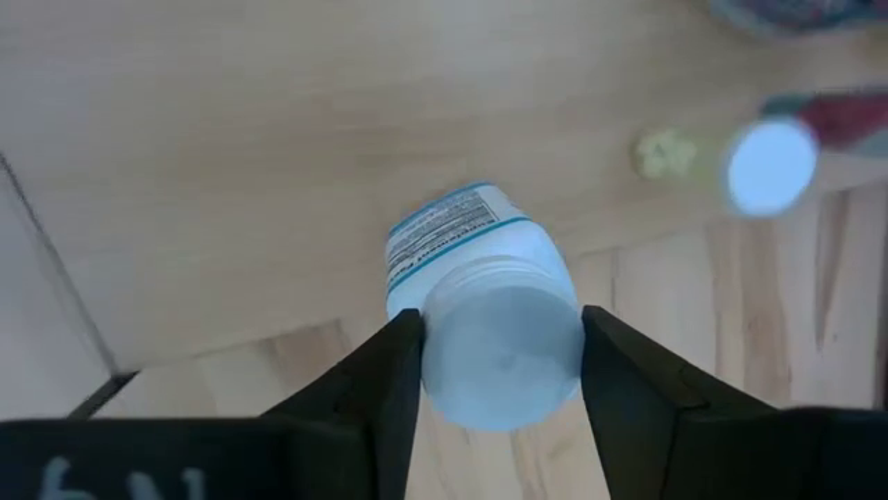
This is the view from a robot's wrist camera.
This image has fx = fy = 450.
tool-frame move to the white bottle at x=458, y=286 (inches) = 0.4 to the left / 0.5 up / 0.2 back
